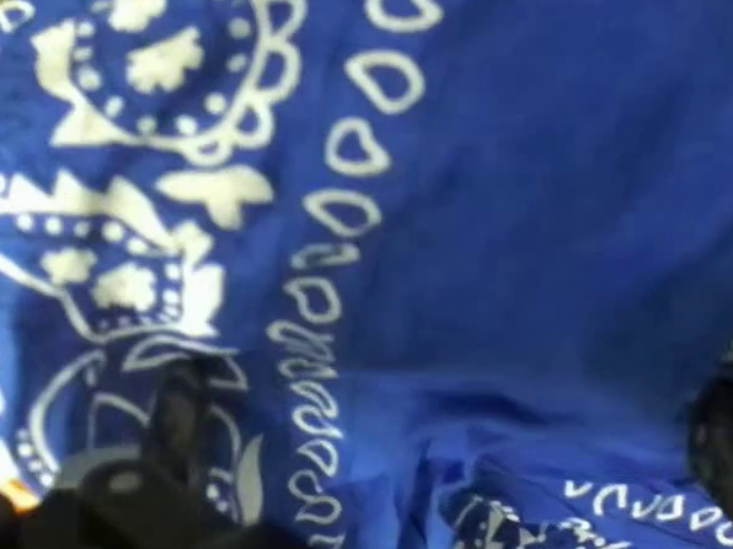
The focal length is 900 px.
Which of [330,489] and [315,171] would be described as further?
[330,489]

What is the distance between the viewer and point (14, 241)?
0.417ft

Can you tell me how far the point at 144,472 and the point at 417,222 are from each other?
0.160 feet

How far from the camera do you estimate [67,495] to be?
0.376ft

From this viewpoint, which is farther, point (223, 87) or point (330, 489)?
point (330, 489)

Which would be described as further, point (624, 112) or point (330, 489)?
point (330, 489)

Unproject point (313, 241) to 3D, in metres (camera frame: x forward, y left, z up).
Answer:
(0.123, 0.007, 0.005)

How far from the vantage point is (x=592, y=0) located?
116 millimetres

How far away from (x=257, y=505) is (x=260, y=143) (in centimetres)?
6.6

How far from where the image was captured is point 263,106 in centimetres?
12.0

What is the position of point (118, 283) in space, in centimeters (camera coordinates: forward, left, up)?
(12.9, 3.6, -0.1)

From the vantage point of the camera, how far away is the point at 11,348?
131 millimetres

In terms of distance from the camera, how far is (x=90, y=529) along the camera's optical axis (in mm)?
108

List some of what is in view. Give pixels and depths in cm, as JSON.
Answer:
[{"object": "blue cloth", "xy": [599, 91], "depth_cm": 11.9}]

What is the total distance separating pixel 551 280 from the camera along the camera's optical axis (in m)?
0.13

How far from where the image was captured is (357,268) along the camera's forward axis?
126mm
